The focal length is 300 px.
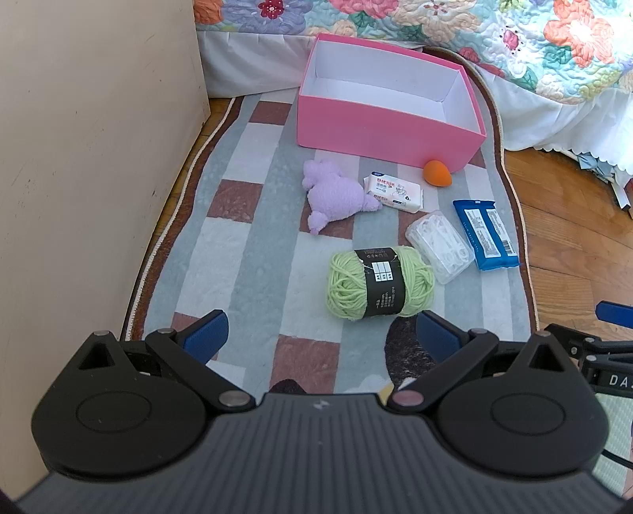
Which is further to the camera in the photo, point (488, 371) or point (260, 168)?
point (260, 168)

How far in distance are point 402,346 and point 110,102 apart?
0.420m

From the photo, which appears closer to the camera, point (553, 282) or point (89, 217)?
point (89, 217)

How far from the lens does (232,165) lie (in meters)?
0.430

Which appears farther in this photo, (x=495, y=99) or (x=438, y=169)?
(x=495, y=99)

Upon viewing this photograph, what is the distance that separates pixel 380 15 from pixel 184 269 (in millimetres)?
545

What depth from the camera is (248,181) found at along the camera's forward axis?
0.418 m

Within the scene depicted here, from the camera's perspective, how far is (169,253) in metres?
0.354

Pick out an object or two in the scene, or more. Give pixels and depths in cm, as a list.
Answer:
- orange sponge egg [436, 172]: 42.5 cm
- beige board [91, 157]: 21.2 cm
- empty pink box [379, 122]: 38.4 cm
- white tissue pack [393, 192]: 40.7 cm
- floral quilt [454, 28]: 38.0 cm
- purple plush toy [336, 194]: 37.4 cm

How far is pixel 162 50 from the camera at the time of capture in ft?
0.898

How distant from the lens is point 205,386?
0.064 meters

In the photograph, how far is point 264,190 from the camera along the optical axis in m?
0.413

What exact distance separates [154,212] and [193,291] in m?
0.127

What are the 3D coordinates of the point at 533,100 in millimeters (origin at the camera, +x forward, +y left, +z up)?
(420, -428, 286)

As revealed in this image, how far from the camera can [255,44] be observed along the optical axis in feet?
1.435

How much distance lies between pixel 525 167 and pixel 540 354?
2.059 feet

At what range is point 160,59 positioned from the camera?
0.906ft

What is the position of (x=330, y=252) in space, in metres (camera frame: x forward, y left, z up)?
(0.378, -0.016, -0.010)
